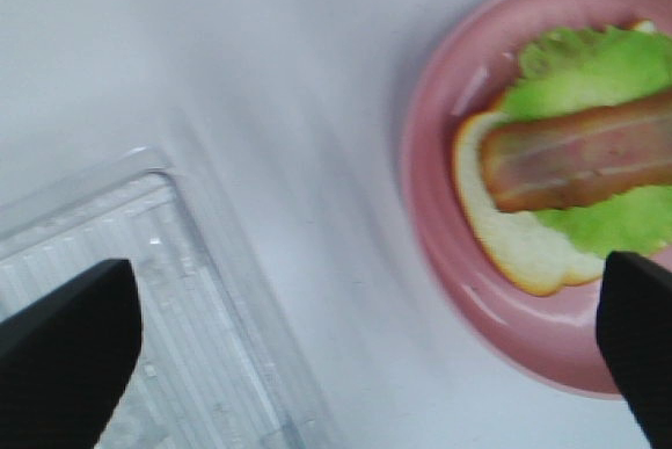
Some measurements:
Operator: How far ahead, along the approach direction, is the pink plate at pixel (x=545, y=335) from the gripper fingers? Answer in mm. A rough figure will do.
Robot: 146 millimetres.
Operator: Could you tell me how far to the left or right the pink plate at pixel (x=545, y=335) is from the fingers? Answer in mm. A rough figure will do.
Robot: Right 96 millimetres.
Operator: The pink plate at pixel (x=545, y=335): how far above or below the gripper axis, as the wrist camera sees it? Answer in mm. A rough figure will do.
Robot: Down 130 millimetres.
